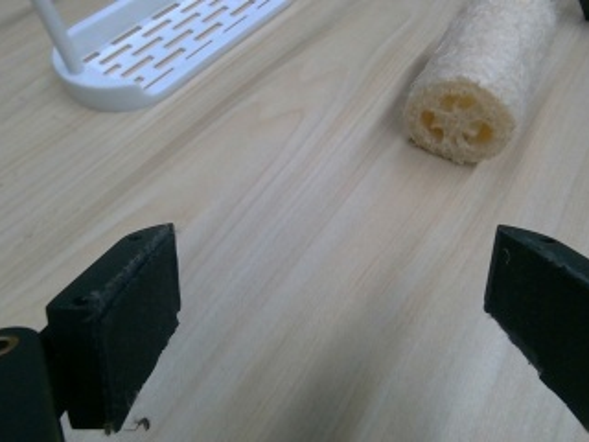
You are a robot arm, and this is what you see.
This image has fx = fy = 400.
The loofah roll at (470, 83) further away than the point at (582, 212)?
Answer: no
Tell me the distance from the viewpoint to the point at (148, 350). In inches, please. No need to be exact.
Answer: Roughly 3in.
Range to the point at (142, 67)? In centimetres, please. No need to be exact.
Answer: Approximately 22cm.
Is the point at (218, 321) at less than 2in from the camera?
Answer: no
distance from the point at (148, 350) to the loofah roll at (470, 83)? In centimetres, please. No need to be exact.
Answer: Approximately 14cm.
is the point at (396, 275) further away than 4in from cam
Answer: yes
